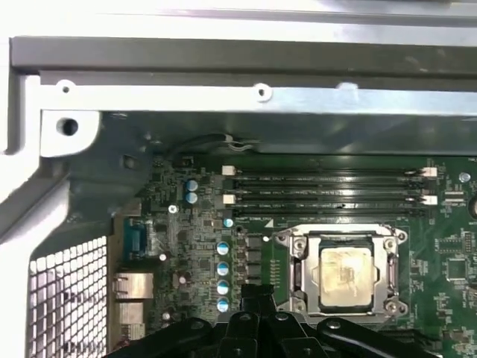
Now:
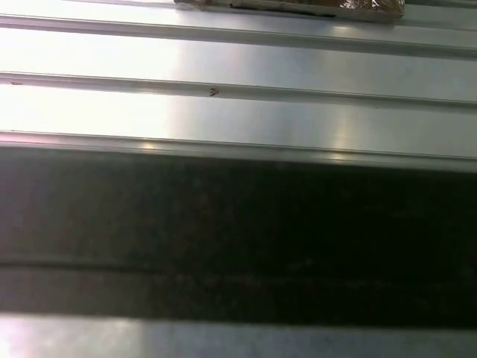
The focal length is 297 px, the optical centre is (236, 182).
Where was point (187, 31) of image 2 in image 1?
[287, 14]
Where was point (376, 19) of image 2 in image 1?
out of view
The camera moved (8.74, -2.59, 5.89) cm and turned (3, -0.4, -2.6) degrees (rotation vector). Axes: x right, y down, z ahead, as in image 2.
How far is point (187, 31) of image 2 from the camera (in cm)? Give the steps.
Match in image 1: (287, 14)
Lens distortion: small
With the camera's turn undone = (287, 14) rotated by (-3, 0.4, 2.6) degrees = (295, 36)
Shift in x = 295 - 187 = 108 px
Pixels from centre = 295 - 236 = 59 px
Depth = (focal length · move right - pixels from centre · move ahead) / shift = (297 · 8.74 - 59 · 5.89) / 108 = (2595.78 - 347.51) / 108 = 2248.27 / 108 = 20.8 cm
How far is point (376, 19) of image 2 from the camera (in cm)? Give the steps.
Match in image 1: out of view, so can't triangulate
Depth by eye ≈ 20.6 cm
